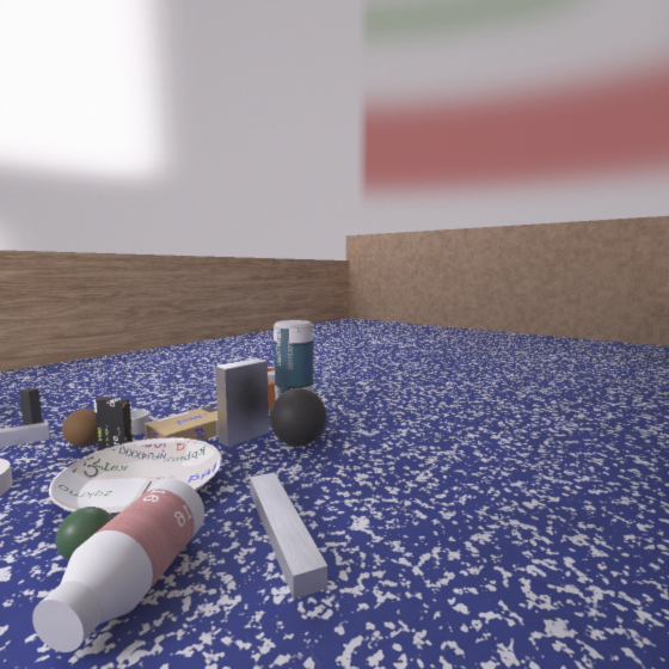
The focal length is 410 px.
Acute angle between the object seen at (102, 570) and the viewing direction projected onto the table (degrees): 11 degrees
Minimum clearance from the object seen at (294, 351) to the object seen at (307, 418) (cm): 3 cm
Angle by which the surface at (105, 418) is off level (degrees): 90 degrees
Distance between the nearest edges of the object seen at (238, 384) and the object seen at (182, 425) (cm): 2 cm
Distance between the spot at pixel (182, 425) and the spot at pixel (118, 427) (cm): 7 cm
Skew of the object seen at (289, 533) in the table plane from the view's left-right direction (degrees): 67 degrees
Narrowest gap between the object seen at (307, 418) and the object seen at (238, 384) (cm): 2 cm
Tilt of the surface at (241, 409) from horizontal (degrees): 90 degrees
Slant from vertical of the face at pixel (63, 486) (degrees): 50 degrees
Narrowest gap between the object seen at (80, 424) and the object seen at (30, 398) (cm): 8 cm
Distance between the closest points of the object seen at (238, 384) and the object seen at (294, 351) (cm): 3 cm
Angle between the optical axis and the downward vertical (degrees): 81 degrees
